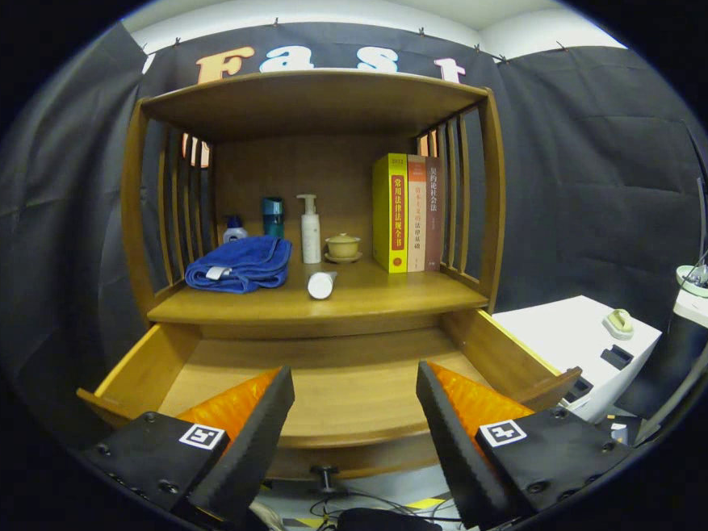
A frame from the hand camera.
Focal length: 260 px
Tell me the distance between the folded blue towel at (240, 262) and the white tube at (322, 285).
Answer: approximately 16.5 cm
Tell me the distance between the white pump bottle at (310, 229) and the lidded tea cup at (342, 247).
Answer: approximately 9.6 cm
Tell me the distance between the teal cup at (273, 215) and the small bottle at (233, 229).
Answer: approximately 11.0 cm
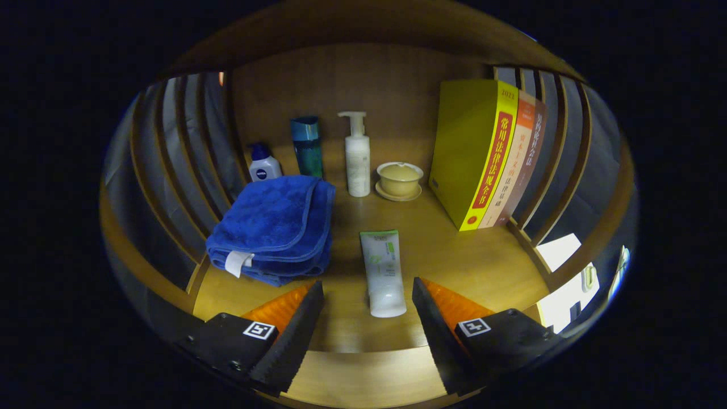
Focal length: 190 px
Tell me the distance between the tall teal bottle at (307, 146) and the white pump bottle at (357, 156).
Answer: approximately 9.2 cm
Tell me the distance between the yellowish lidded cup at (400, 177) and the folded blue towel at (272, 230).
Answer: approximately 22.0 cm
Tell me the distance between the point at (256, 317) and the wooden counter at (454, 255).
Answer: approximately 25.6 cm
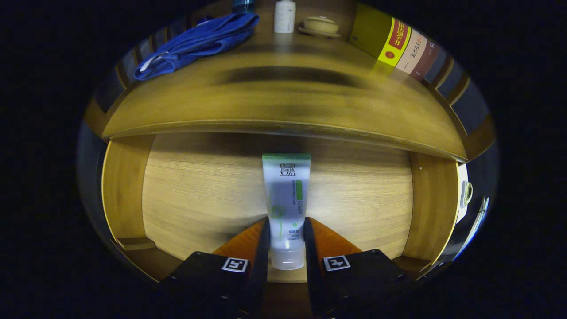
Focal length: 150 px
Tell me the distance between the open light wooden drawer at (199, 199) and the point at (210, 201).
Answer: approximately 2.0 cm
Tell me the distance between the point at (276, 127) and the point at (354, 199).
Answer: approximately 15.2 cm
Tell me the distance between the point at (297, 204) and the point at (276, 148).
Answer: approximately 9.1 cm
